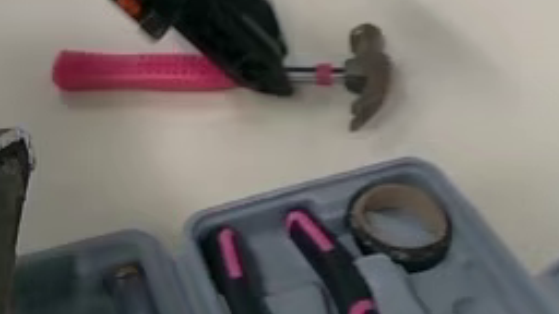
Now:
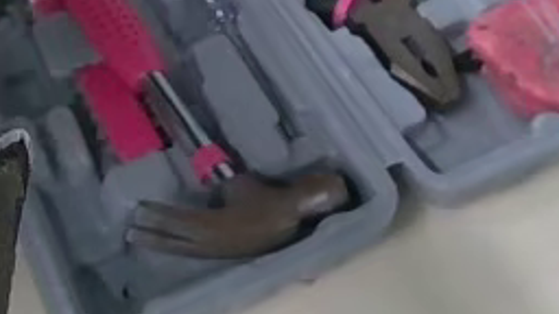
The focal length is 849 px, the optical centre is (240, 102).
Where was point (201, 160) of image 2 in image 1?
out of view
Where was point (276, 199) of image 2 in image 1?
out of view
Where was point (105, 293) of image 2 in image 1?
out of view
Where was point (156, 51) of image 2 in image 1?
out of view
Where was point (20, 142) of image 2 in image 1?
on the gripper
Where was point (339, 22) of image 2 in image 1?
out of view
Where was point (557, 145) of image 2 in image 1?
out of view
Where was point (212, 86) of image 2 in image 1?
out of view
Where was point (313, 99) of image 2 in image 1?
out of view
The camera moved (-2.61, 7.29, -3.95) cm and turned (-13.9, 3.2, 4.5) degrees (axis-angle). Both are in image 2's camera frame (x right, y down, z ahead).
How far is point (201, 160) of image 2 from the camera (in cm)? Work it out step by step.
In image 1: out of view, so can't triangulate
Depth ≈ 28.9 cm
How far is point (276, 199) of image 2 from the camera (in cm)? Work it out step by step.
In image 1: out of view, so can't triangulate
Depth ≈ 27.7 cm
